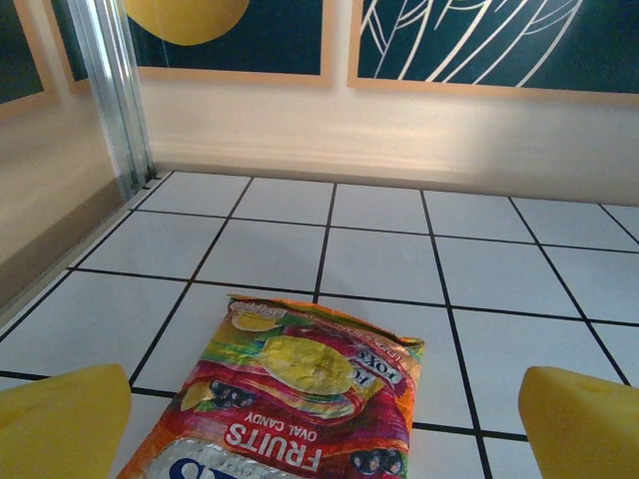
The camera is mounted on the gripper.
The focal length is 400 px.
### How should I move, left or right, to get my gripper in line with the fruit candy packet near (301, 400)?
left

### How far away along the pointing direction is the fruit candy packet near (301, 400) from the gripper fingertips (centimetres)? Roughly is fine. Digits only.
7

